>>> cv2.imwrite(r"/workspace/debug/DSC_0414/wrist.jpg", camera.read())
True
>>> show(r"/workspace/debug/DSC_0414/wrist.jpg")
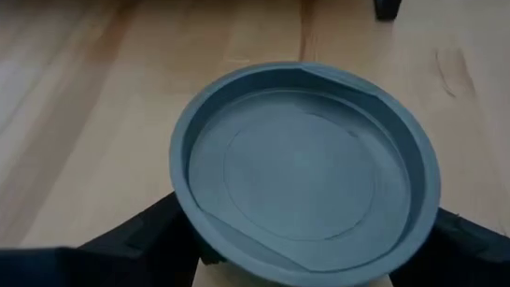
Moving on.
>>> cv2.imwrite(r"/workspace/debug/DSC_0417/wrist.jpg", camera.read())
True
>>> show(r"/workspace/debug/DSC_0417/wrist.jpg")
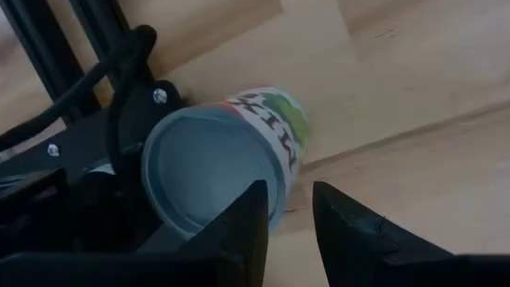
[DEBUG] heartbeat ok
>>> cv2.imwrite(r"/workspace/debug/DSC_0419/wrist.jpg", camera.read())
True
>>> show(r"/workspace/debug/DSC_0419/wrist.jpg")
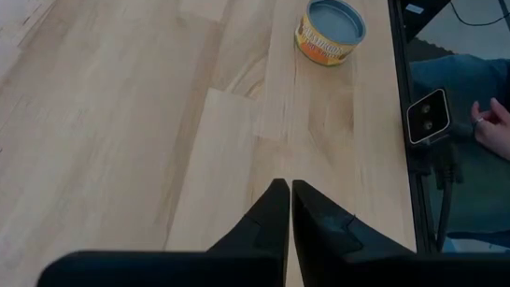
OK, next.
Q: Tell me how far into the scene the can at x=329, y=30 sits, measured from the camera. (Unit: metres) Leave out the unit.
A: 0.293
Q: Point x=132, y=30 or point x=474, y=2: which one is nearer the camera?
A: point x=132, y=30
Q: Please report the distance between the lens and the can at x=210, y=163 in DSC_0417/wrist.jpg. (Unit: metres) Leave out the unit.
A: 0.134
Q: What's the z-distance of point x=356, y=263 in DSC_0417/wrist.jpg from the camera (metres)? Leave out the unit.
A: 0.068
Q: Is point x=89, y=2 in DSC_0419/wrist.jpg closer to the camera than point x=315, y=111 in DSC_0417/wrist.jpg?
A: Nope
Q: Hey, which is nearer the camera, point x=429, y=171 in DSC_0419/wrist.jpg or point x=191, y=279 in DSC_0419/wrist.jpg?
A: point x=191, y=279 in DSC_0419/wrist.jpg
